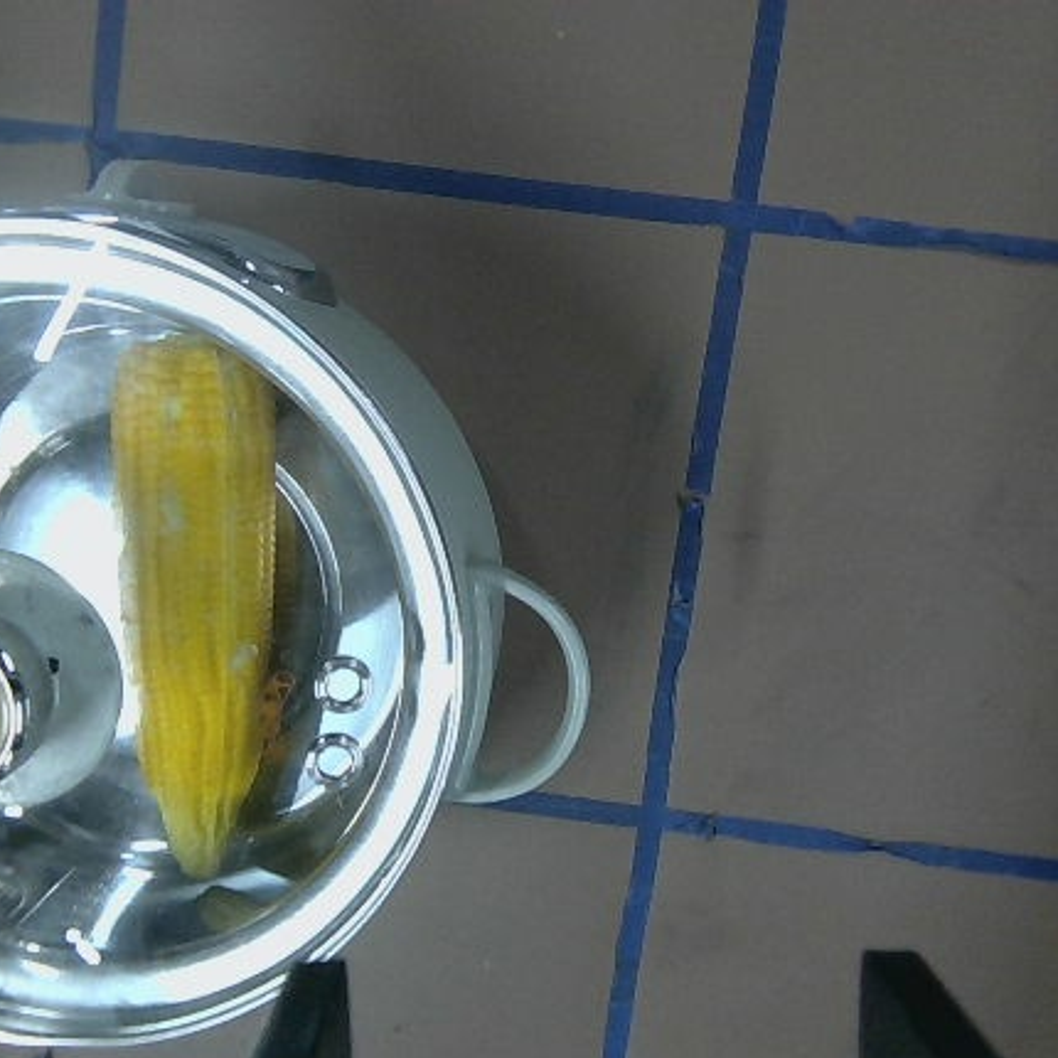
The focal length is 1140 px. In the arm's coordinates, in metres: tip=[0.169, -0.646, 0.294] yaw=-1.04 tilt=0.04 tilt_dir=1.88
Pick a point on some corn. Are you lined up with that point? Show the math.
Corn: at (193, 407)
Where the gripper would land: (577, 658)
Gap right in the picture ~ -0.116 m
Gap up in the picture ~ 0.097 m
Picture right, in the arm's axes = (cos(yaw), sin(yaw)) = (cos(-1.04), sin(-1.04)) = (0.506, -0.862)
Picture up, in the arm's axes = (-sin(yaw), cos(yaw)) = (0.862, 0.506)
Move = gap right * picture right + gap up * picture up = -0.116 * (0.506, -0.862) + 0.097 * (0.862, 0.506) = (0.025, 0.149) m
Goal = tip + move = (0.169, -0.646) + (0.025, 0.149) = (0.194, -0.497) m
Length of the move = sqrt(0.025**2 + 0.149**2) = 0.151 m
Lined up (within 0.02 m)? 0.151 >= 0.02, so no
